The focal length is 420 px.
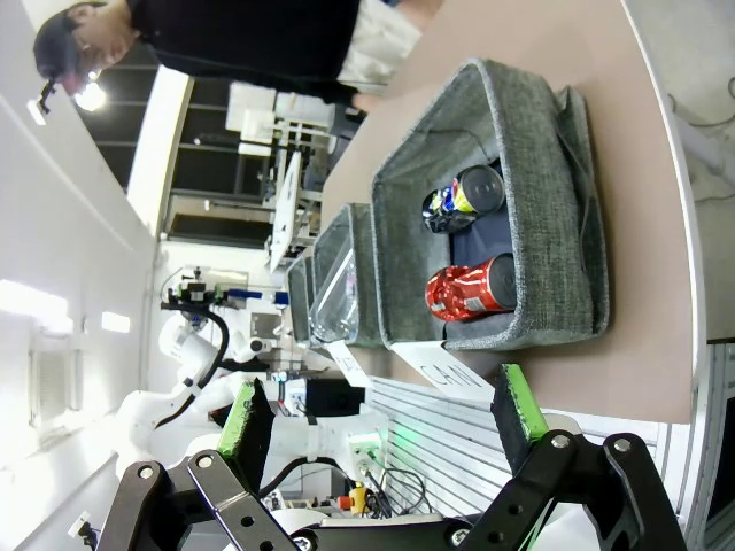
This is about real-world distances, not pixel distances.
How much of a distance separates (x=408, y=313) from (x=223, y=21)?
0.67 meters

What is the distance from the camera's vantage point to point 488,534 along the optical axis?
0.230 ft

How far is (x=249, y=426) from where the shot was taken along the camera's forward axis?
12.1cm

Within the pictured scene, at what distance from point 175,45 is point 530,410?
920 millimetres

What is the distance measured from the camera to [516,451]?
0.354 ft

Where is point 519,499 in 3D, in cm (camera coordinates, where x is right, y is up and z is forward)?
(3.4, -4.5, 7.7)

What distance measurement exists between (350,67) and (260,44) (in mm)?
210

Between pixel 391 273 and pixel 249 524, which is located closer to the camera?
pixel 249 524

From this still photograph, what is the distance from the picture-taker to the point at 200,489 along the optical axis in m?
0.09

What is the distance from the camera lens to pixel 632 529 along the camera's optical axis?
2.70 inches

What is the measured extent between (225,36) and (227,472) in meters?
0.86

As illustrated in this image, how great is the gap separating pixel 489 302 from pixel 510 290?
0.02 m

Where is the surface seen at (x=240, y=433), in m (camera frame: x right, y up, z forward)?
(-0.034, -0.041, 0.112)

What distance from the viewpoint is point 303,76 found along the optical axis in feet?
2.73

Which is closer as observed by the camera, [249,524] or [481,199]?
[249,524]

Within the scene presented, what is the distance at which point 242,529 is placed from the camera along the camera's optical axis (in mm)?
74

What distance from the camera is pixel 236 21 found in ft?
2.25

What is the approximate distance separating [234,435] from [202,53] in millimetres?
870

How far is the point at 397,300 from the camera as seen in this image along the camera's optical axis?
0.51 meters

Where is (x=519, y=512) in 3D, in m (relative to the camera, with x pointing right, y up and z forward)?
(0.033, -0.047, 0.074)
